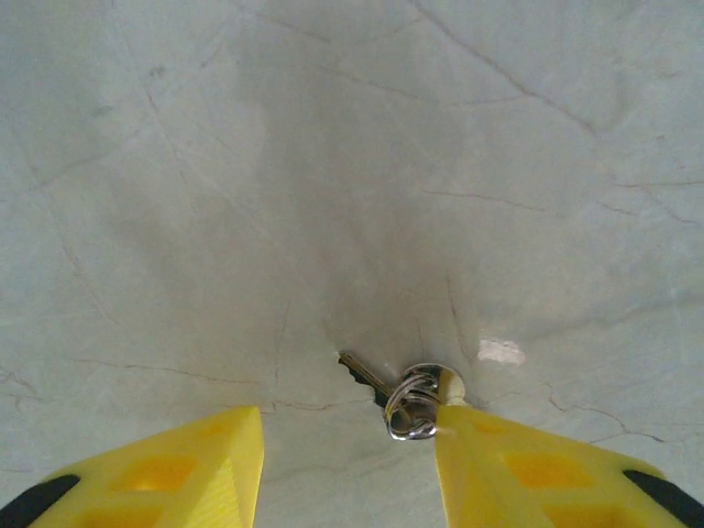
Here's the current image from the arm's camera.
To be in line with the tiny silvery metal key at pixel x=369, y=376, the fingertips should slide 4 mm right.
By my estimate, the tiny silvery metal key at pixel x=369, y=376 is 96 mm from the camera.
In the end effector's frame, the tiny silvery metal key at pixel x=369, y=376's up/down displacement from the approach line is 8 mm up.
